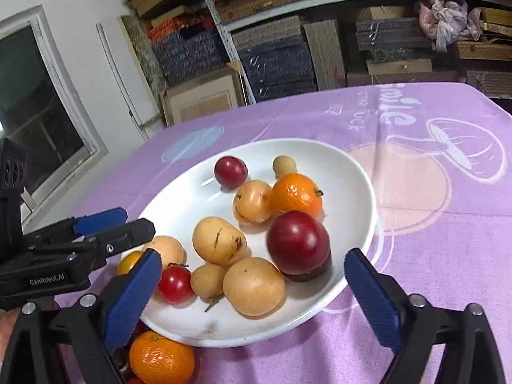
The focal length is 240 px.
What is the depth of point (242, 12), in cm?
101.2
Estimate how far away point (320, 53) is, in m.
1.067
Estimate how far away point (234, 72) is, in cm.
121.3
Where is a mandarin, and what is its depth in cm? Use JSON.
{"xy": [161, 359], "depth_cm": 11.6}
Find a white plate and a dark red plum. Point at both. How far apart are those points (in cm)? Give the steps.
White plate: at (353, 180), depth ≈ 20.5 cm
Dark red plum: at (299, 241), depth ≈ 13.6 cm
Difference in the image plane ≈ 7.6 cm
Depth difference = 20.5 − 13.6 = 6.9 cm
Straight-line distance = √(difference in the image plane² + depth difference²) = √(7.6² + 6.9²) = 10.3 cm
